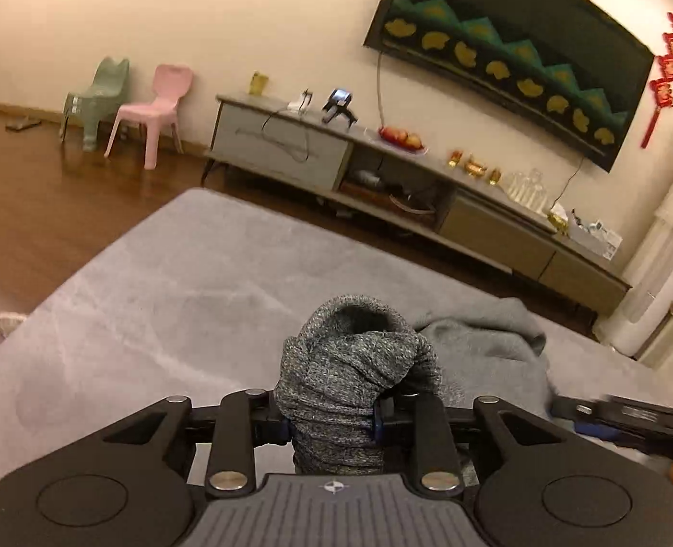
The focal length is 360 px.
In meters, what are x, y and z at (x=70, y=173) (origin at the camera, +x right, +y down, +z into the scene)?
(-1.342, -0.528, 1.405)

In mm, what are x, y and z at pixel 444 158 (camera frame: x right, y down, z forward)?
(559, -602, 1747)

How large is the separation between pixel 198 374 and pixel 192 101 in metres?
2.00

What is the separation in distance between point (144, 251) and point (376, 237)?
1.41 meters

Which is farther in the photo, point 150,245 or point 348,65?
point 348,65

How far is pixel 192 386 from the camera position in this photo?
0.27 m

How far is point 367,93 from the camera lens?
1.65 meters

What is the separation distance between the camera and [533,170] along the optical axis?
5.221ft

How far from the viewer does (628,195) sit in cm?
158.9

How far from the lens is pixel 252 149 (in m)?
1.53

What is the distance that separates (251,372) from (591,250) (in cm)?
205.5

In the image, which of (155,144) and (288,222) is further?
(155,144)

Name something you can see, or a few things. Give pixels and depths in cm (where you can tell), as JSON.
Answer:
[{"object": "green chair", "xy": [94, 100], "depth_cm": 153.4}, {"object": "low TV cabinet", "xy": [386, 172], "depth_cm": 174.0}, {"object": "grey garment", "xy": [487, 340]}, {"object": "pink chair", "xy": [151, 110], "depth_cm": 162.0}]

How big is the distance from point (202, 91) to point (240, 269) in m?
1.81

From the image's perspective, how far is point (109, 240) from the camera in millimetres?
1127

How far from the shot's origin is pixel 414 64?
1.46 metres

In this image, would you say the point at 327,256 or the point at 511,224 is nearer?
the point at 327,256

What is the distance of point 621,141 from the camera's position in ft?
4.49
